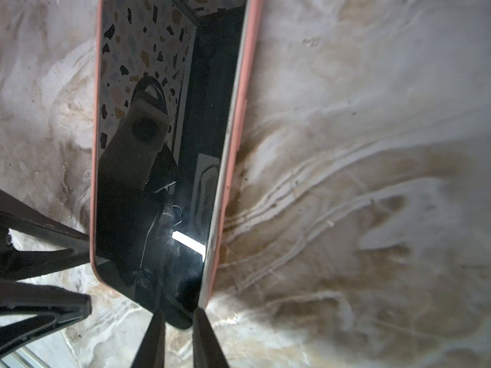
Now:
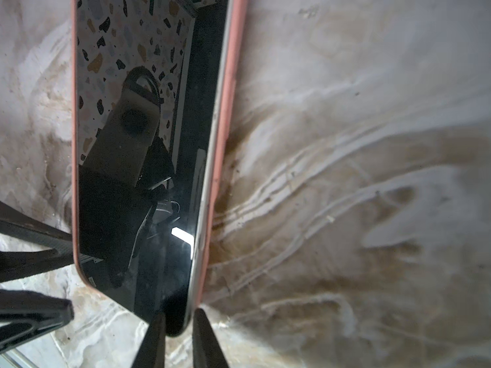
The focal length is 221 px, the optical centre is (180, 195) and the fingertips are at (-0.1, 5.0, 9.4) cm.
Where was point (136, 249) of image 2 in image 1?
[147, 250]
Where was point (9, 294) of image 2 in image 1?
[35, 288]
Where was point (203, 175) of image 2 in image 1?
[214, 182]
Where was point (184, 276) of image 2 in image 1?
[197, 274]
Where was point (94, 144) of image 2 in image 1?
[106, 150]
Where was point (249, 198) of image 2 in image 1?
[256, 204]
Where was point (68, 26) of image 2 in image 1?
[91, 44]
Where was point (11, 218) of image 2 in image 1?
[34, 219]
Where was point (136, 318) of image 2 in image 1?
[147, 315]
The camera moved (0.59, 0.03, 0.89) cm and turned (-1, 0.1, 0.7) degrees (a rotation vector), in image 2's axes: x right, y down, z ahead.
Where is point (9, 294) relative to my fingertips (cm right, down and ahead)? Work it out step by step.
Same point in image 1: (35, 288)
Lens distortion: small
Without the rotation = (35, 288) rotated by (1, -0.1, -0.7) degrees = (37, 285)
Shift in x = 37 - 9 = 28 px
Pixels from centre = 37 - 180 = -143 px
Depth = (focal length × move right - pixels from centre × move ahead) / shift = (221 × 0.59 - (-143) × 0.89) / 28 = (130.39 - (-127.27)) / 28 = 257.66 / 28 = 9.2 cm
Right of the camera ≈ -7.1 cm
Down from the camera ≈ 3.9 cm
Offset = (right, down, depth) - fingertips = (-7.1, 3.9, 9.2) - (-0.1, 5.0, 9.4) = (-7.0, -1.1, -0.2) cm
Between the fingers? no
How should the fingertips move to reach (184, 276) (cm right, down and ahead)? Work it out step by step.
Same point in image 1: (197, 274)
Lens distortion: small, but non-square pixels can throw off triangulation
Depth by eye ≈ 9.4 cm
Right of the camera ≈ 0.2 cm
Down from the camera ≈ 3.2 cm
Offset = (right, down, depth) - fingertips = (0.2, 3.2, 9.4) - (-0.1, 5.0, 9.4) = (0.3, -1.8, 0.0) cm
Between the fingers? maybe
